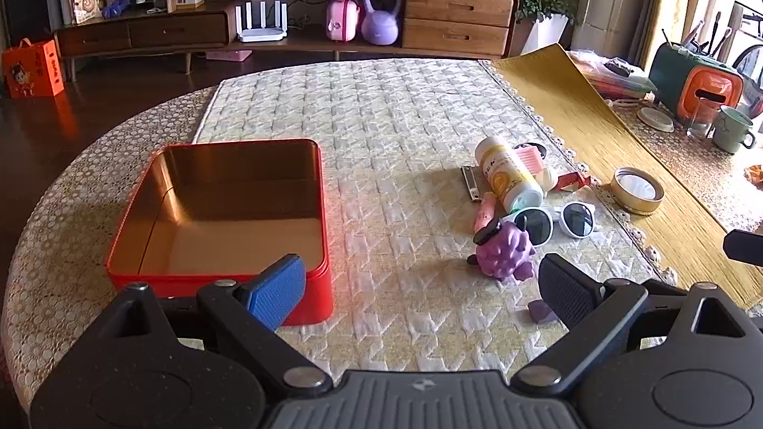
Q: Tell me the width of the white bottle at (514, 186) in the real world. In metres, please. Tell me briefly.
A: Something like 0.044 m.
Q: Quick one: depth of the white bottle at (514, 186) (metres)? Tell me briefly.
A: Close to 0.411 m.
Q: Work out how far the red container at (210, 213) is from the white bottle at (514, 186). In metres, please. Answer in a sentence.
A: They're about 0.321 m apart.
Q: How far back from the lens is the red container at (210, 213) (metres)? Answer in a sentence.
A: It's about 0.381 m away.
